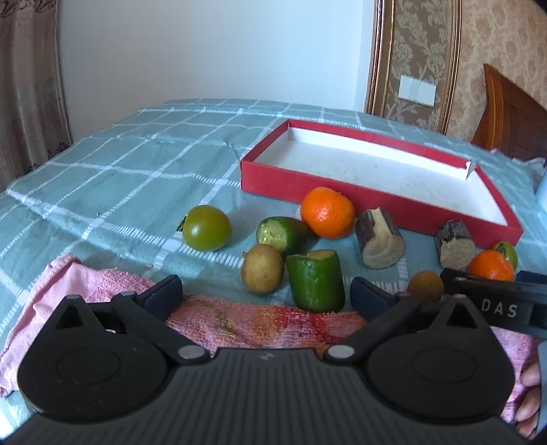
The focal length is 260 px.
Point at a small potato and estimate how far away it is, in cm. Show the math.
Pixel: (262, 268)
Opposite edges: (257, 294), (268, 244)
Size in the image = √((268 − 257)² + (294 − 244)²) = 51 px
True size ≈ 3.1 cm
Depth = focal length × true size / size in the image = 260 × 3.1 / 51 = 15.8 cm
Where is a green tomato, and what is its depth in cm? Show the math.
Pixel: (206, 228)
Opposite edges: (185, 216), (227, 242)
Size in the image = √((227 − 185)² + (242 − 216)²) = 49 px
True size ≈ 3.5 cm
Depth = focal length × true size / size in the image = 260 × 3.5 / 49 = 18.6 cm
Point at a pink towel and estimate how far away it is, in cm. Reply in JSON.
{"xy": [239, 318], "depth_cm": 12.3}
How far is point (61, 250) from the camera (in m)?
0.170
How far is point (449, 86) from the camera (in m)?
0.722
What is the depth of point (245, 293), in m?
0.155
